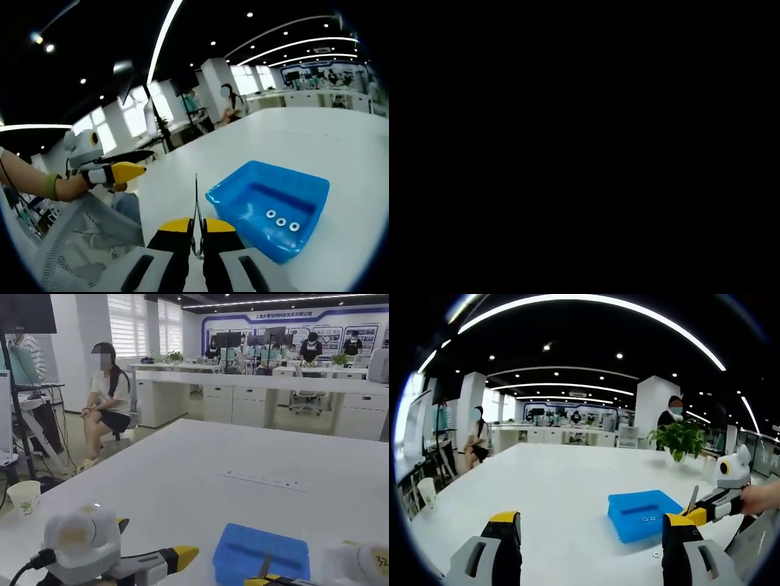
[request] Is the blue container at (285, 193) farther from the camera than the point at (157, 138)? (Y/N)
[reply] N
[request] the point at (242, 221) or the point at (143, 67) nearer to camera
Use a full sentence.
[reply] Between the point at (143, 67) and the point at (242, 221), the nearer to the camera turns out to be the point at (242, 221).
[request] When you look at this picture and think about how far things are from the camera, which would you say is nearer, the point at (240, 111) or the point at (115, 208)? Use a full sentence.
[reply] Between the point at (240, 111) and the point at (115, 208), the lens is nearest to the point at (115, 208).
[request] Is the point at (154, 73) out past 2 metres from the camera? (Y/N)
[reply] Y
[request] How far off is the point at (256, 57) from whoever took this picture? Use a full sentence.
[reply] Relative to the camera, the point at (256, 57) sits at a depth of 3.68 metres.
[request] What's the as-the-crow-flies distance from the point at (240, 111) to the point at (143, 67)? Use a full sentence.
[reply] The estimated distance from the point at (143, 67) to the point at (240, 111) is 2.83 metres.
